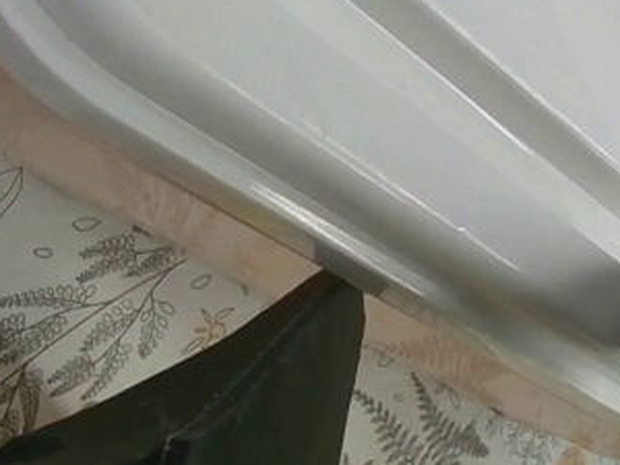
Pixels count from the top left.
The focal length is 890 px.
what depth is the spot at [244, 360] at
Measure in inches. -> 4.1 in
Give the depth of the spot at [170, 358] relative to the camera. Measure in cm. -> 27.2 cm
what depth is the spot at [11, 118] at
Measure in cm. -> 25.1 cm
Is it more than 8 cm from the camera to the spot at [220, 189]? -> Yep
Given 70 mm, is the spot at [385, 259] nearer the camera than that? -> Nope
